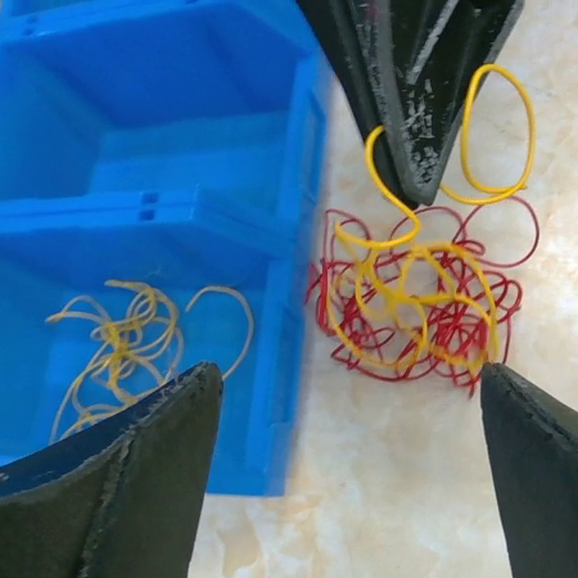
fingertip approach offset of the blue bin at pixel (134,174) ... 12.3 in.
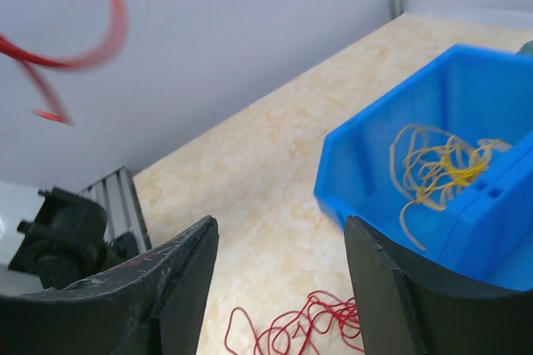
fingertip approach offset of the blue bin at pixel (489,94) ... 8.9 in.
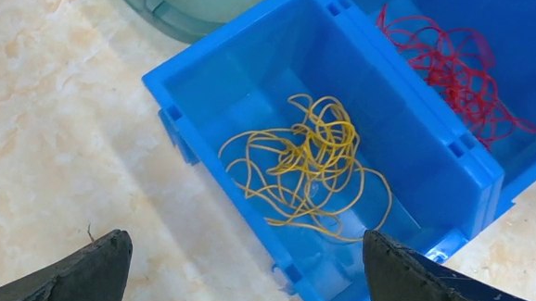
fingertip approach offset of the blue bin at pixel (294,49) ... 10.0 in.
